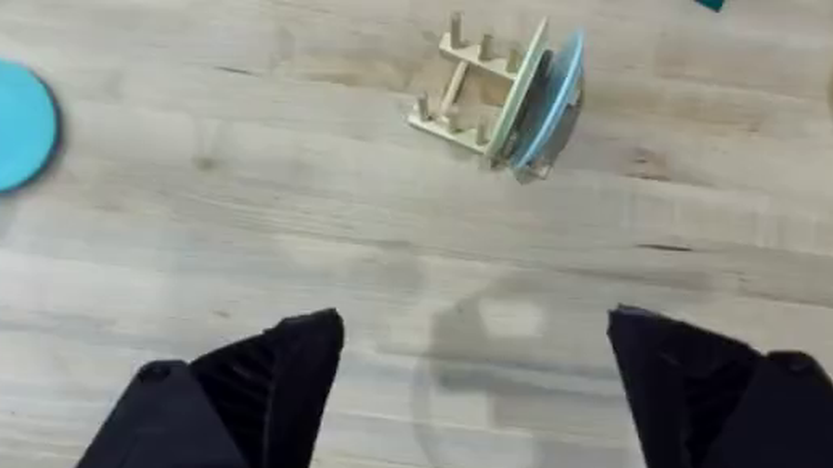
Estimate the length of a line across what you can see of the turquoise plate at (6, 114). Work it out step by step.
True span ≈ 11.3 cm
Edge pixels: (6, 60), (6, 192)
Apparent span = 192 − 60 = 132 px
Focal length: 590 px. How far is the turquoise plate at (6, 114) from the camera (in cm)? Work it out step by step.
Depth = focal length × true span ÷ apparent span = 590 × 11.3 ÷ 132 = 50.5 cm
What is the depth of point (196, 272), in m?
0.506
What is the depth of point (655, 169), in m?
0.519
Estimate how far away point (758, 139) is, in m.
0.522
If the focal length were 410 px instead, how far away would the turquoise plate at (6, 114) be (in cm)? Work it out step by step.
Depth = focal length × true span ÷ apparent span = 410 × 11.3 ÷ 132 = 35.1 cm
